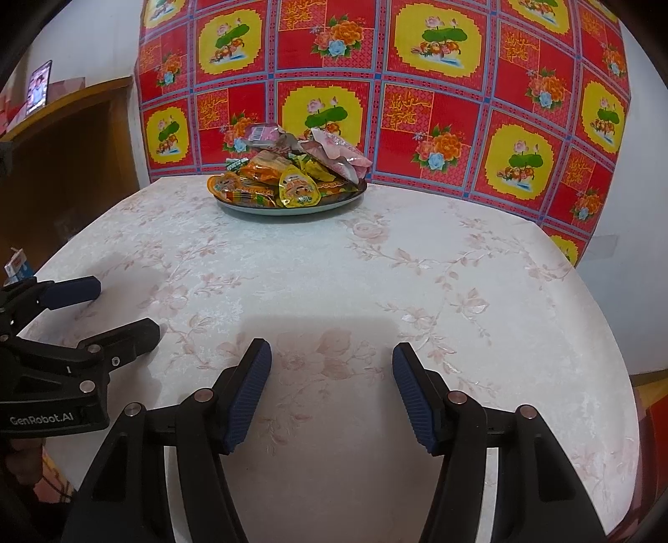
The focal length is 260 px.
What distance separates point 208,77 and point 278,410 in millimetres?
441

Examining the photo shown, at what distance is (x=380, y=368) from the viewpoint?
12.2 cm

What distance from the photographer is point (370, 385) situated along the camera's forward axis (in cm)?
11.5

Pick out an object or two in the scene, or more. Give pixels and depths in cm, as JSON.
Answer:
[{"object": "dark round plate", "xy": [267, 210], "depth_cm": 21.3}]

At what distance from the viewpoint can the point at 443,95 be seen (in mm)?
245

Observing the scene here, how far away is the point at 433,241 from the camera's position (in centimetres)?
22.0

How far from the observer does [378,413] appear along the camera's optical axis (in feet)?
0.339

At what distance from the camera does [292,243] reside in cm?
20.6

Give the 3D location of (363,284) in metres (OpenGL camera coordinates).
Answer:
(0.019, -0.003, -0.171)

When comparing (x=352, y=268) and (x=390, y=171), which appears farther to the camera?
(x=390, y=171)

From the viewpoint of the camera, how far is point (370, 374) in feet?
0.393

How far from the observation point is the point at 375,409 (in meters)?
0.105

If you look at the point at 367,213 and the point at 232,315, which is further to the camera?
the point at 367,213

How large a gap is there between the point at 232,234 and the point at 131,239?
0.404 ft

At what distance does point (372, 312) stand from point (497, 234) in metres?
0.192

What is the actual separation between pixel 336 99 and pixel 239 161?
15.3 centimetres

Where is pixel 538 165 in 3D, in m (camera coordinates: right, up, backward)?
(0.298, 0.168, -0.258)

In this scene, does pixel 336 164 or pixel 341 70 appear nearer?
pixel 336 164
